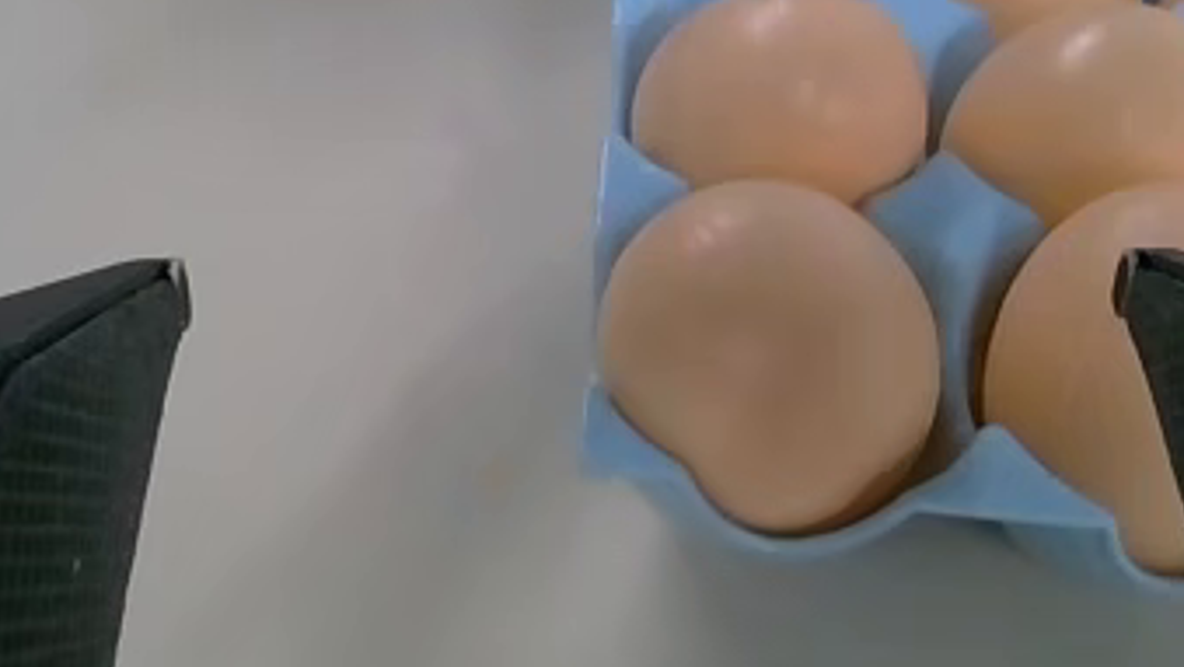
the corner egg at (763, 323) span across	4.2 centimeters
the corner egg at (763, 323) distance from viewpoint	15.8 centimeters
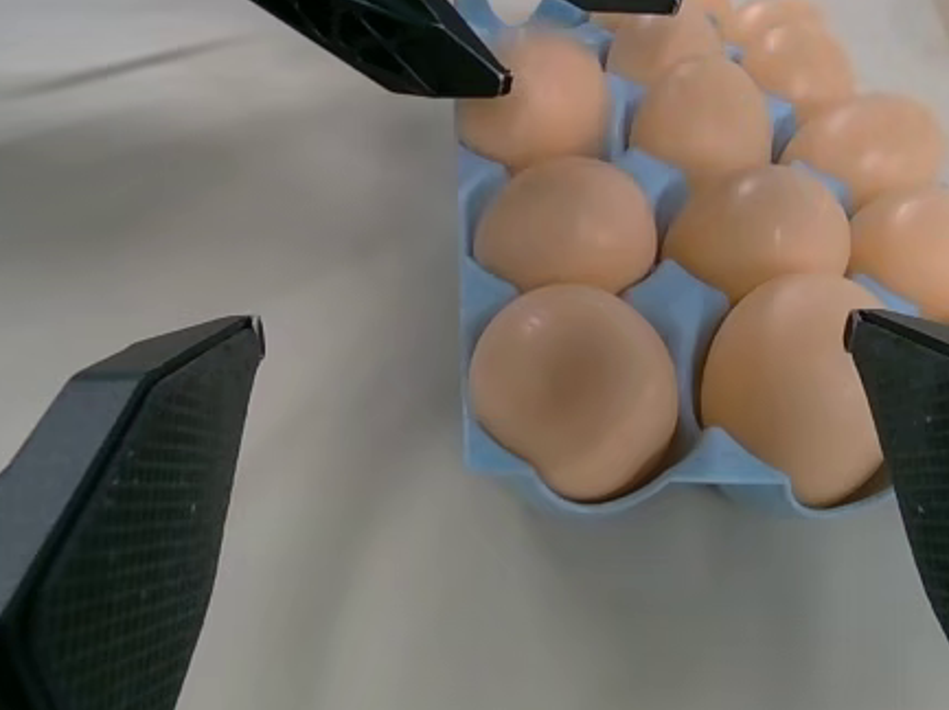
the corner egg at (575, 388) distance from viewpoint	16.1 centimeters
